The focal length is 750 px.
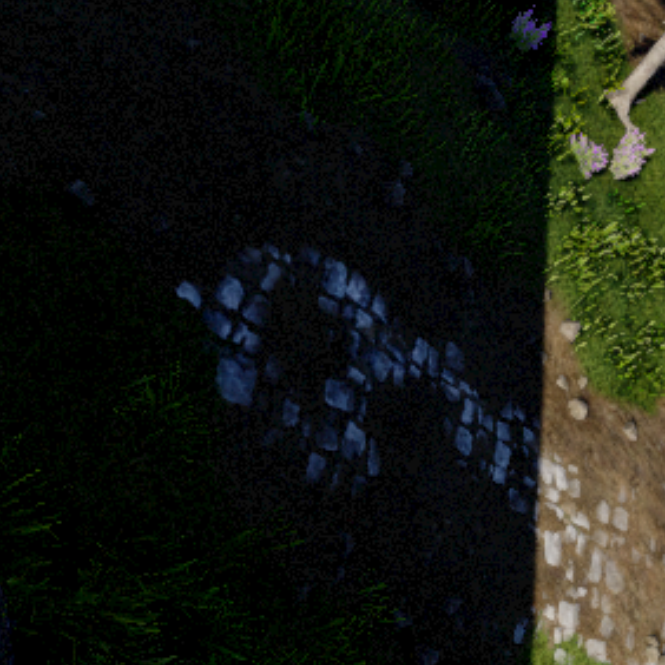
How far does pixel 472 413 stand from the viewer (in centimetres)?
885

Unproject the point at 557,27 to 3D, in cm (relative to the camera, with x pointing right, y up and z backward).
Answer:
(396, 518, -1329)

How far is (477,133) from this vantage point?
1028 cm

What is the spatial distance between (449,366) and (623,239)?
14.3 feet

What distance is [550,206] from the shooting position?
10835 mm

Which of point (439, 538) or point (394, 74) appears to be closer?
point (439, 538)

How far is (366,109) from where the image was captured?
8.83 m

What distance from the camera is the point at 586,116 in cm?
1288

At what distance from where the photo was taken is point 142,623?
200 inches

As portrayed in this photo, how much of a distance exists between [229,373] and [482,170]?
499cm

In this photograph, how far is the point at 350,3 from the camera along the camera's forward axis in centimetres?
966

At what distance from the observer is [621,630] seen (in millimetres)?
8833

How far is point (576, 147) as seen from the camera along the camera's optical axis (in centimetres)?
1185

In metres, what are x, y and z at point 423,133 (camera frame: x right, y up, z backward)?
(1.17, 2.37, -9.41)

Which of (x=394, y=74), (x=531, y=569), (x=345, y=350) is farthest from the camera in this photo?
(x=394, y=74)

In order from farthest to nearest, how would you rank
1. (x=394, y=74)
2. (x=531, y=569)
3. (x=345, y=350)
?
(x=394, y=74) → (x=531, y=569) → (x=345, y=350)

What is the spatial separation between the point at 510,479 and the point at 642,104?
8974 millimetres

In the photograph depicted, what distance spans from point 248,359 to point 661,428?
7.04 metres

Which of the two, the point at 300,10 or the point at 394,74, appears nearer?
the point at 300,10

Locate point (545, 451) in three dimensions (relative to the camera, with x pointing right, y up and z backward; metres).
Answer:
(2.81, -1.56, -9.44)

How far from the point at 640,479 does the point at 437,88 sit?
19.6 ft

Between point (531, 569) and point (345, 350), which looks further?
point (531, 569)

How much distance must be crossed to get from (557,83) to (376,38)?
3.90 metres
